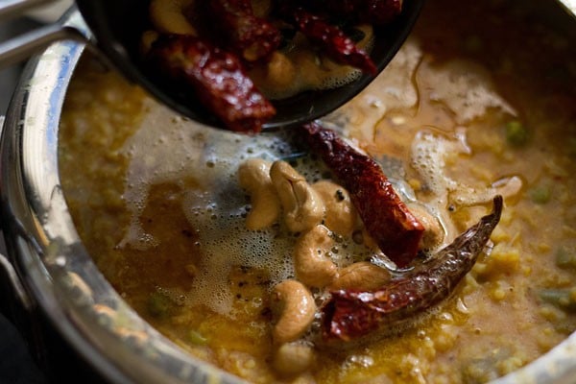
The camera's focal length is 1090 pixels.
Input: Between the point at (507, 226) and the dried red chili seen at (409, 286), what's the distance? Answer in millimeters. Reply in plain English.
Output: ~49mm
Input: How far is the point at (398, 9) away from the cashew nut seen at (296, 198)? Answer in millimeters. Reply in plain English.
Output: They're about 66mm apart.
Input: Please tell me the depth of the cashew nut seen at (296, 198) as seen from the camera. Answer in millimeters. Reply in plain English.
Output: That's 335mm.
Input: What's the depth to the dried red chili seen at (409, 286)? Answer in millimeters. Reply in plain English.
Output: That's 322mm.
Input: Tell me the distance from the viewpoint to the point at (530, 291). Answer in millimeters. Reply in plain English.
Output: Around 338mm.
